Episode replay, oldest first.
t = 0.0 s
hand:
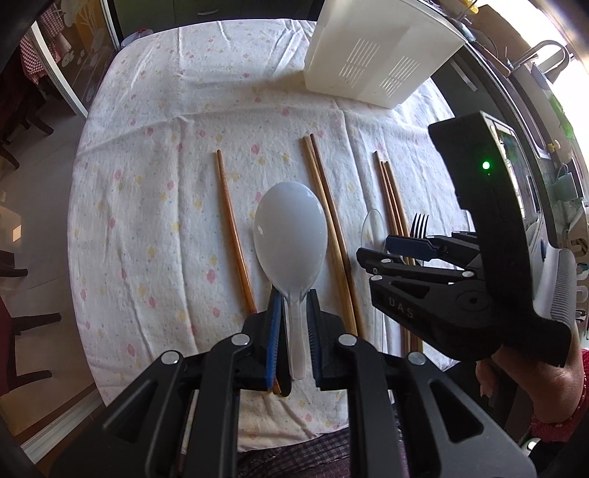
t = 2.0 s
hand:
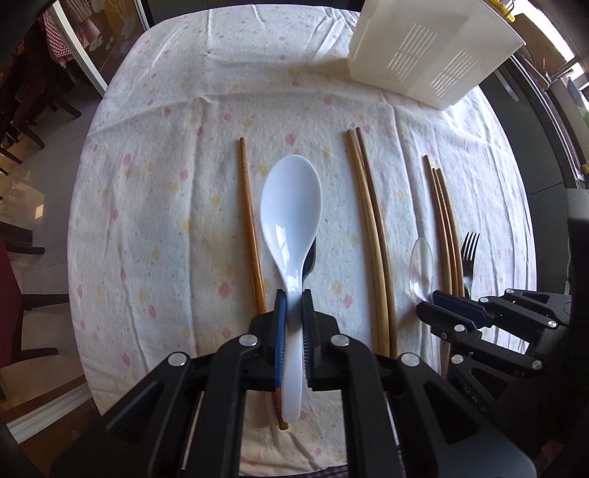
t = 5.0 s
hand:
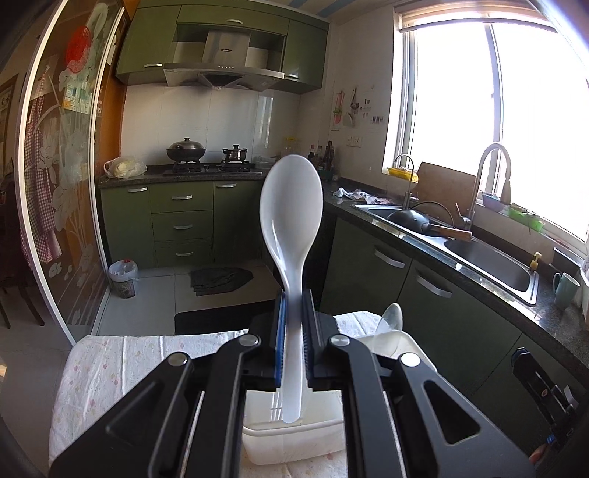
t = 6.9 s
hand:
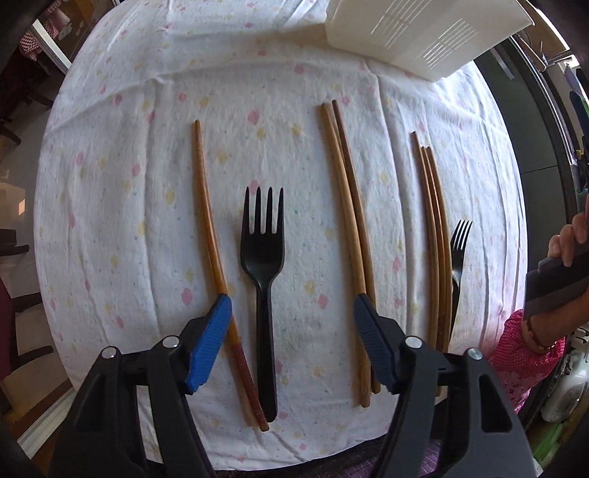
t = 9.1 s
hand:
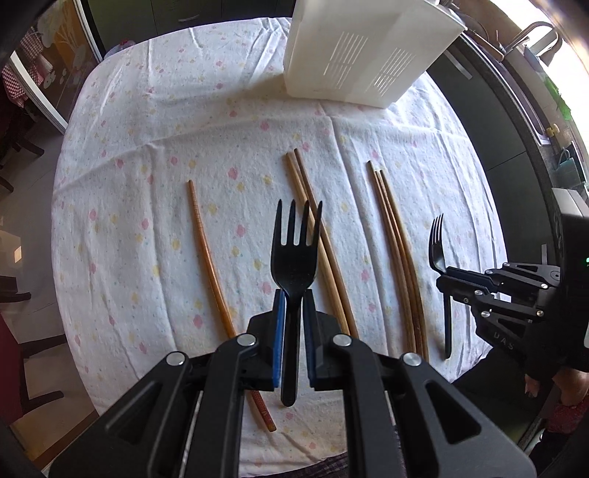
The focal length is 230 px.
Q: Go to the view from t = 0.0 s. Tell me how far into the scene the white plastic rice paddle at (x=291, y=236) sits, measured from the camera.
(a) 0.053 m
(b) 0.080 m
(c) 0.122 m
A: c
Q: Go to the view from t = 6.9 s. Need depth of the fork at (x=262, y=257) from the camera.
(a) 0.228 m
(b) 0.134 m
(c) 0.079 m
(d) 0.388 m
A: b
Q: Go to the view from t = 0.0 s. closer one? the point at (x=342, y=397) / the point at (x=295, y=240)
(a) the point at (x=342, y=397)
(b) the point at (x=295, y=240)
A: b
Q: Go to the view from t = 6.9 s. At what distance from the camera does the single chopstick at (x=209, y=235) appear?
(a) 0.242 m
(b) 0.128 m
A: b
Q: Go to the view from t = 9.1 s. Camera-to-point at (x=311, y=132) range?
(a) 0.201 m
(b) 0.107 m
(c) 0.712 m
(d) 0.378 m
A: a
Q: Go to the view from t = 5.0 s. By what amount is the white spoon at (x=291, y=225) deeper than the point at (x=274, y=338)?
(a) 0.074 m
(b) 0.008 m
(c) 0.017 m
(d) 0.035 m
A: d
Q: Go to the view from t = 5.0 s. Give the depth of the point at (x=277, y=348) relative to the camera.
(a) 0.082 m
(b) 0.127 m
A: a
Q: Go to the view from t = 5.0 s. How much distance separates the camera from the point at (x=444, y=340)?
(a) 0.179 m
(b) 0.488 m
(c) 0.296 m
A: b
